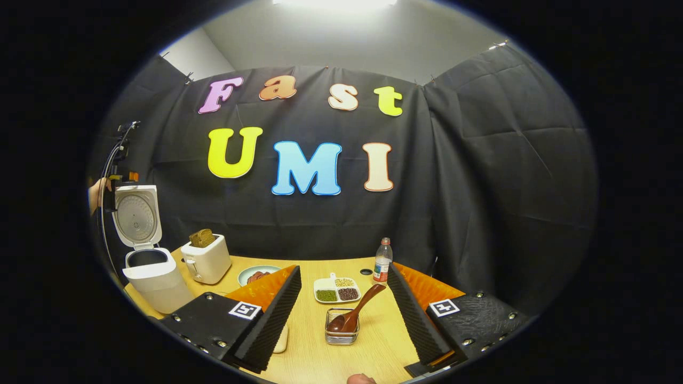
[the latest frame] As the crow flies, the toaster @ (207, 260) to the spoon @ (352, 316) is 499 millimetres.
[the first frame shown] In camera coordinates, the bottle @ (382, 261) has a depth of 526 millimetres.
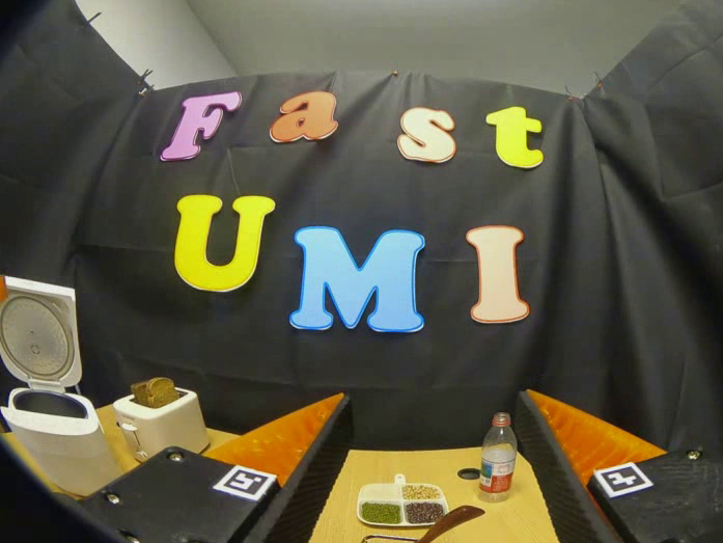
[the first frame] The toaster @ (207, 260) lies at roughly 400 millimetres from the camera.
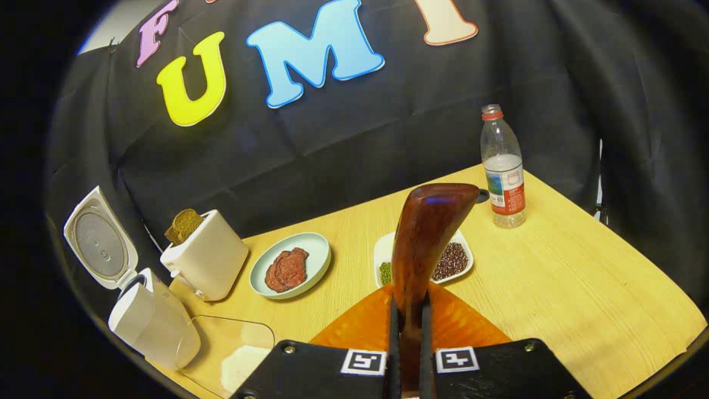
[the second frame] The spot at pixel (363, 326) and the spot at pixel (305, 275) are 228 millimetres apart.
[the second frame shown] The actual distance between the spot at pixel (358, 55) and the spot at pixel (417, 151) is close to 2263 millimetres.
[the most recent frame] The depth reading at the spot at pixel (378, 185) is 745 millimetres.
